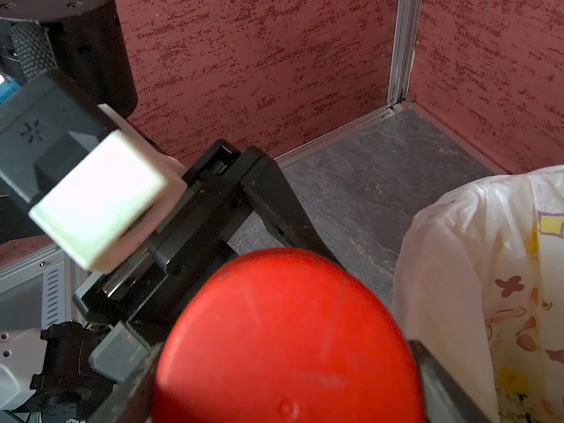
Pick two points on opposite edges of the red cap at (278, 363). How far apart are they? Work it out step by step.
Physical size: about 6.0 cm
Opposite edges: (158, 363), (415, 363)
Size in pixels = 415 - 158 = 257 px
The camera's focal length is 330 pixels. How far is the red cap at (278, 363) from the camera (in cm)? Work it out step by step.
Depth = focal length * physical size / size in pixels = 330 * 6.0 / 257 = 7.7 cm
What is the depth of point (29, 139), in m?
0.100
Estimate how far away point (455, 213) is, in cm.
24.6
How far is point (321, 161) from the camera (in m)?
0.712
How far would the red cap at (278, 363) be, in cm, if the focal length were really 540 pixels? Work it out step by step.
Depth = focal length * physical size / size in pixels = 540 * 6.0 / 257 = 12.6 cm
